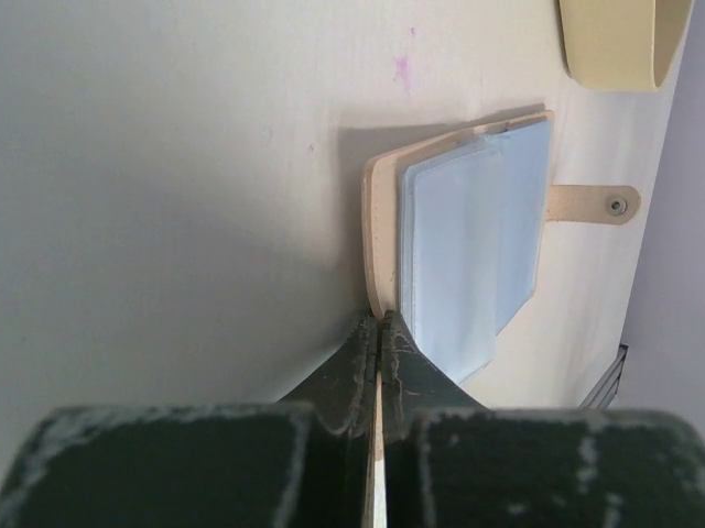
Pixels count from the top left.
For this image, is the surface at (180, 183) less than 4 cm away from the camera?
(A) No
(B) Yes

(A) No

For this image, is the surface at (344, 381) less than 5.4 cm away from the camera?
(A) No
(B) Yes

(A) No

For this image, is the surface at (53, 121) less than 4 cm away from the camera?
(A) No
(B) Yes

(A) No

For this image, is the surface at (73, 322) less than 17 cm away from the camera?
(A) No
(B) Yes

(B) Yes

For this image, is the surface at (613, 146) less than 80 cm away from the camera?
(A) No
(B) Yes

(B) Yes

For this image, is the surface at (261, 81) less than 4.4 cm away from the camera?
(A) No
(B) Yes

(A) No

